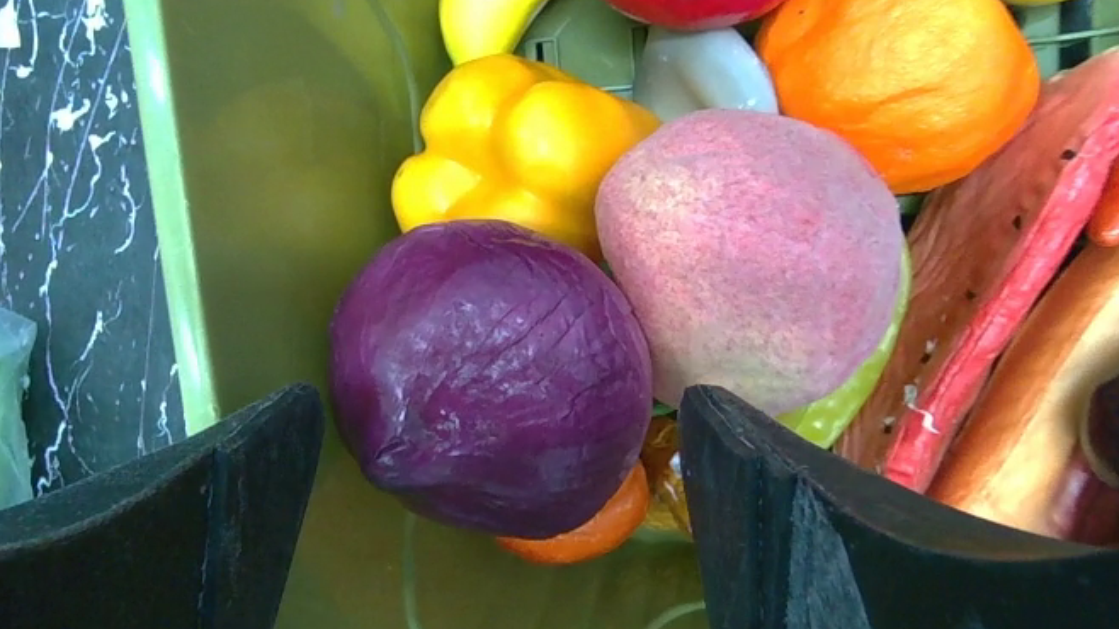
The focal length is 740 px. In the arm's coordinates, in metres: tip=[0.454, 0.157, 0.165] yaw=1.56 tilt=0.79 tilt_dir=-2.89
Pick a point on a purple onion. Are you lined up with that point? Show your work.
Purple onion: pixel (492, 376)
Where the gripper would land if lowered vertically: (497, 396)
Gap right in the picture: about 0.003 m
Gap up in the picture: about 0.007 m
Picture right, in the arm's axes = (cos(yaw), sin(yaw)) = (cos(1.56), sin(1.56)) = (0.011, 1.000)
Picture up, in the arm's axes = (-sin(yaw), cos(yaw)) = (-1.000, 0.011)
Move = gap right * picture right + gap up * picture up = 0.003 * (0.011, 1.000) + 0.007 * (-1.000, 0.011) = (-0.007, 0.003) m
New position = tip + move = (0.454, 0.157) + (-0.007, 0.003) = (0.447, 0.160) m
Length of the move = sqrt((-0.007)^2 + 0.003^2) = 0.008 m
Lined up (within 0.02 m)? 0.008 < 0.02, so yes
